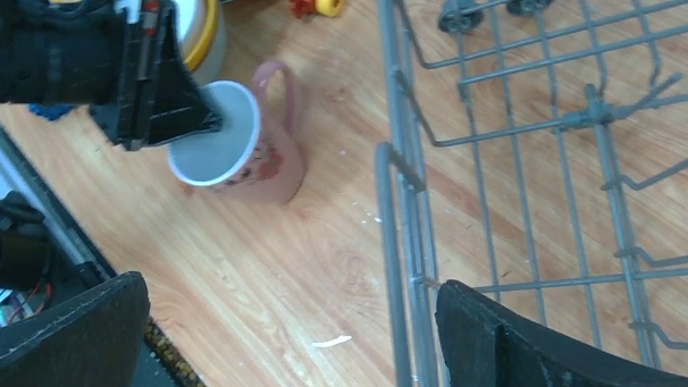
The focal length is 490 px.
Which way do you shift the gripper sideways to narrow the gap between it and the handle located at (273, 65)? left
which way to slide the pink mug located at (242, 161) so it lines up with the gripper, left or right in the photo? right
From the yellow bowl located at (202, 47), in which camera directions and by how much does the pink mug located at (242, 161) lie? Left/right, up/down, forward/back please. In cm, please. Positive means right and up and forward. 4.4, -10.8, -7.3
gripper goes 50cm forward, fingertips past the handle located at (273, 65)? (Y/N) Y
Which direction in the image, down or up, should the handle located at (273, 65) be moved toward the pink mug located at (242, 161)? down
